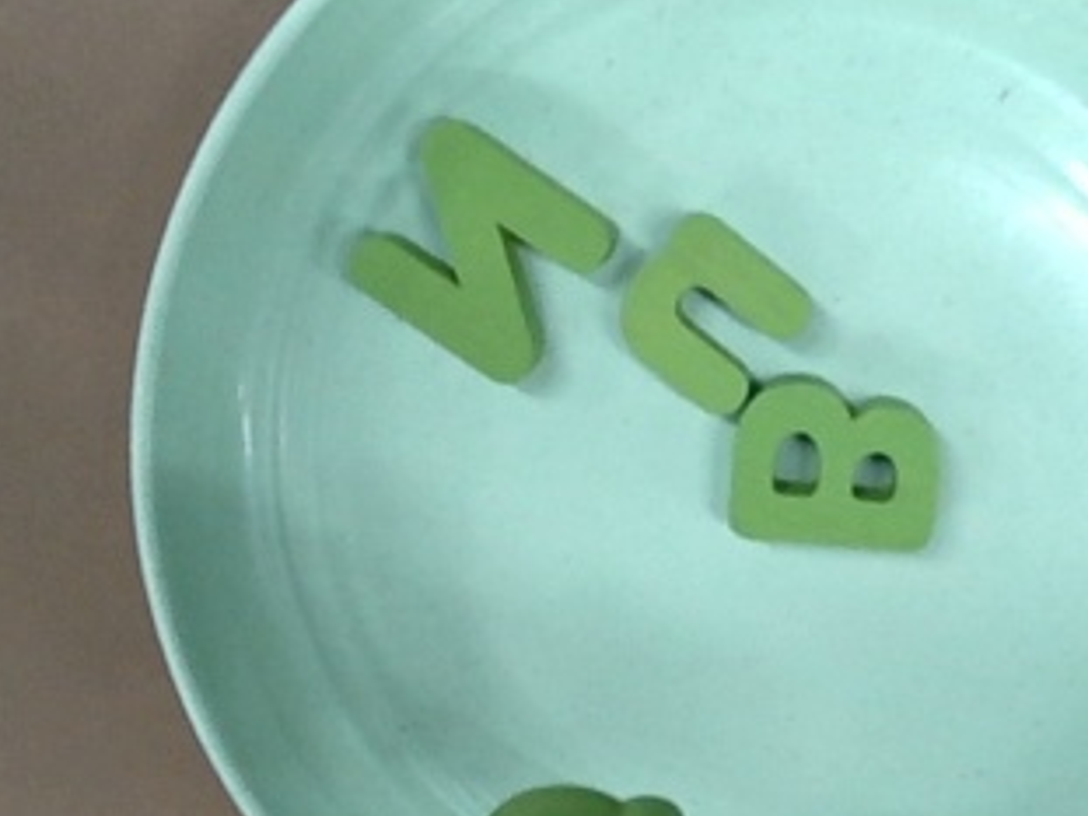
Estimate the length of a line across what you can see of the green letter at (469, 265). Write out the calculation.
Physical size ≈ 2.9 cm
Edges: (426, 331), (532, 170)
Apparent size = √((532 - 426)² + (331 - 170)²) = 193 px
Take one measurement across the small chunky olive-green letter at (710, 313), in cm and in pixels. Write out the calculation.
Physical size ≈ 2.3 cm
Edges: (661, 375), (760, 252)
Apparent size = √((760 - 661)² + (375 - 252)²) = 158 px
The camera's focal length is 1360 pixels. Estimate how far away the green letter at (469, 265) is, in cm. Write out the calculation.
Depth = focal length · physical size / apparent size = 1360 · 2.9 / 193 = 20.4 cm
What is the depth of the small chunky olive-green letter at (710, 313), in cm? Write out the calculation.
Depth = focal length · physical size / apparent size = 1360 · 2.3 / 158 = 19.8 cm
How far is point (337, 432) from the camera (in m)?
0.211
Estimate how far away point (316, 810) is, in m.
0.212
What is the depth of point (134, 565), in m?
0.232
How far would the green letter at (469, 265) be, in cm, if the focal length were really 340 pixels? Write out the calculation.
Depth = focal length · physical size / apparent size = 340 · 2.9 / 193 = 5.1 cm
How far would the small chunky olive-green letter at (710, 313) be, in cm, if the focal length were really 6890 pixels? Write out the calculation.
Depth = focal length · physical size / apparent size = 6890 · 2.3 / 158 = 100.3 cm
